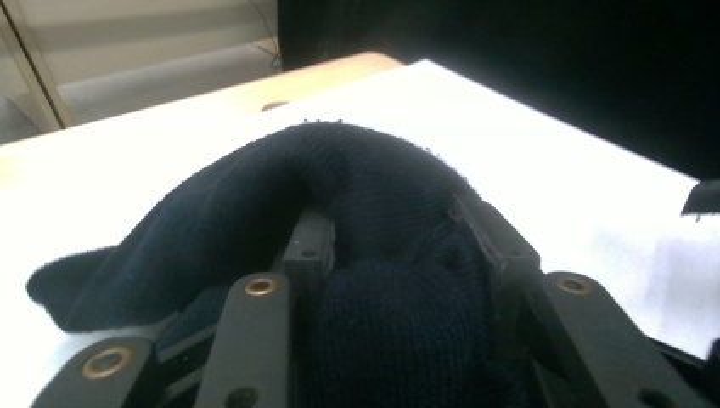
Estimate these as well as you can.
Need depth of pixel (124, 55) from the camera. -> ~1.274 m
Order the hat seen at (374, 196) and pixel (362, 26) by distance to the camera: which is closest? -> The hat seen at (374, 196)
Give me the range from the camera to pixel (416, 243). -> ~0.096 m
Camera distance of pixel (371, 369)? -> ~0.071 m
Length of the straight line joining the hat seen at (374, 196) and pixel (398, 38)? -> ~1.370 m
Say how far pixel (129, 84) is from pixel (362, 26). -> ~1.136 m
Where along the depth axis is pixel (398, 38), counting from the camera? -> ~1.326 m
